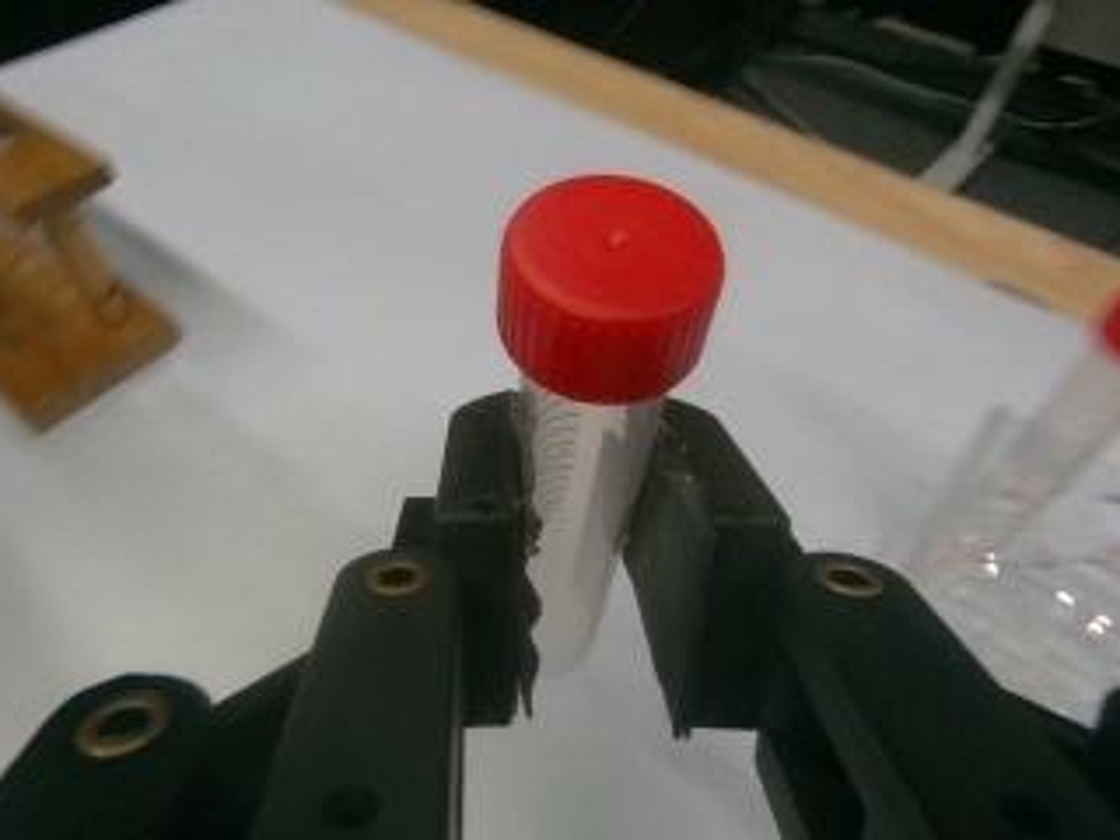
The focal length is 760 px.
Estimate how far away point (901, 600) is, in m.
0.07
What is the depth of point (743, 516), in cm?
7.5
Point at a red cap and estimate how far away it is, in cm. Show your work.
Location: (610, 260)
Edge pixels: (610, 176), (610, 400)
Size in the image = 400 - 176 = 224 px
Actual size ≈ 2.1 cm
Depth = focal length · actual size / size in the image = 760 · 2.1 / 224 = 7.1 cm
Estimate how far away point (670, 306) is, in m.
0.06
